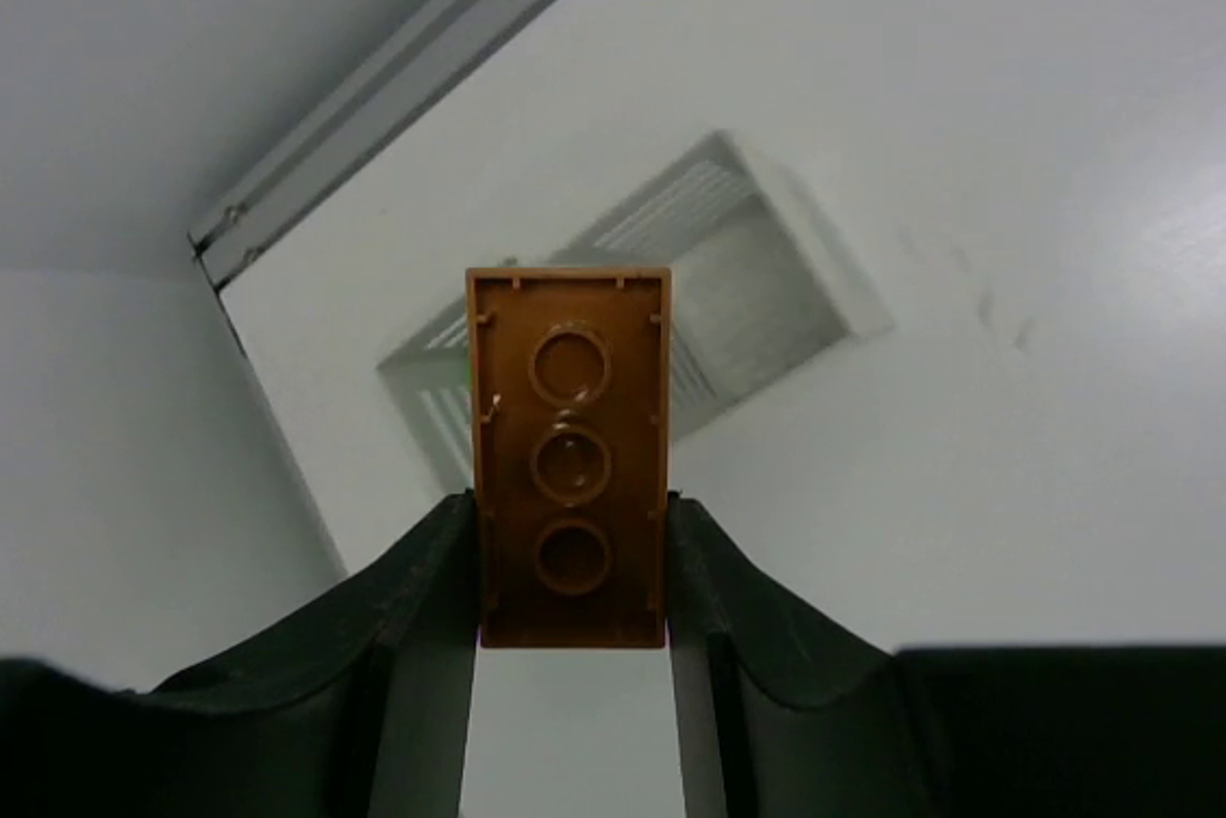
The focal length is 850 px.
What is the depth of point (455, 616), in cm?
11.6
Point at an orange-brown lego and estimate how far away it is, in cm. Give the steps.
Pixel: (568, 342)
Endpoints: (568, 270), (568, 647)
Span in the image = 647 − 270 = 377 px
Physical span ≈ 6.2 cm
Depth = focal length × physical span / span in the image = 850 × 6.2 / 377 = 14.0 cm
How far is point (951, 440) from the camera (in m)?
0.33
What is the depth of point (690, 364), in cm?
37.4
